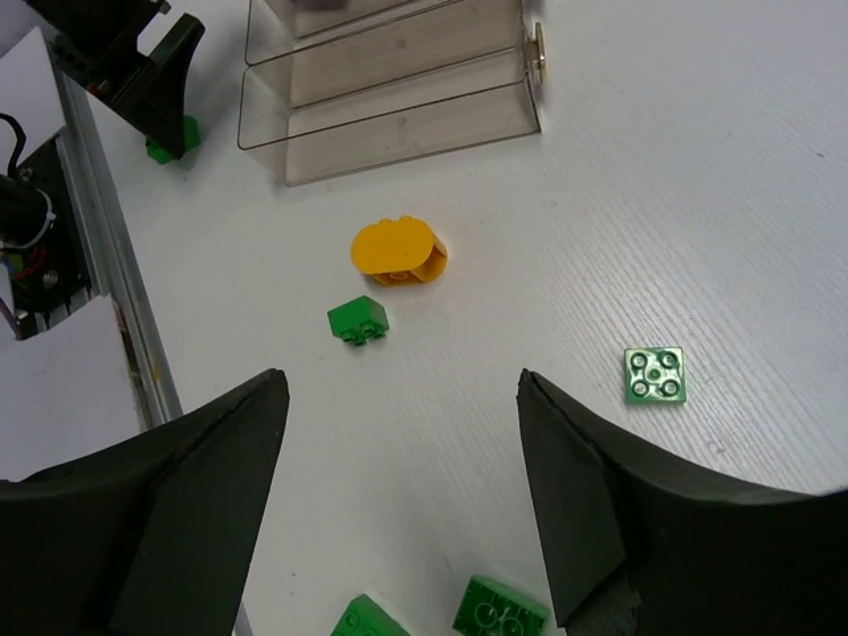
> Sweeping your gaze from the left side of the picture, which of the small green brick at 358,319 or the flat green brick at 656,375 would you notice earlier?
the small green brick
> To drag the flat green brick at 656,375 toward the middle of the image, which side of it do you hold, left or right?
left
